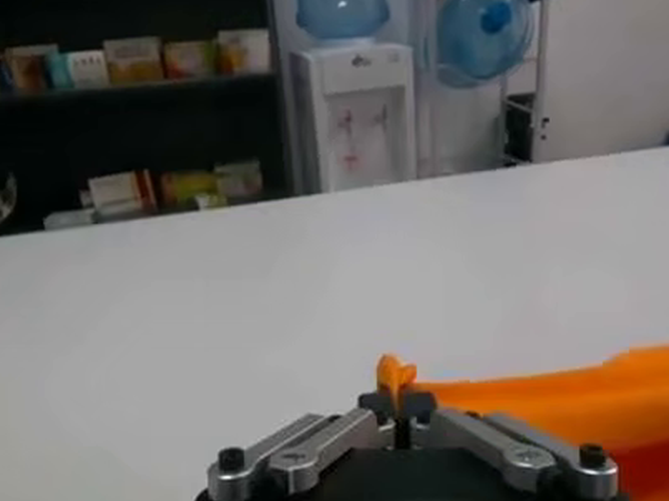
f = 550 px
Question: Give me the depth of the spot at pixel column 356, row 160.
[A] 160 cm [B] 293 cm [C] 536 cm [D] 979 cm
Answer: A

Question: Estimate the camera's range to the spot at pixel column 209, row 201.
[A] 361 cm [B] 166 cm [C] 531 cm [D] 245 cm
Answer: B

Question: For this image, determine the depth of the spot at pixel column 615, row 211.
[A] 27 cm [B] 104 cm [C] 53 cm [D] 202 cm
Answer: C

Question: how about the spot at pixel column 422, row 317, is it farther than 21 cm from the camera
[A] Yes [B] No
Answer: A

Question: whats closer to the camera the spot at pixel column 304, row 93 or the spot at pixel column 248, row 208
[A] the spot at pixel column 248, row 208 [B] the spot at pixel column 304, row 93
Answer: A

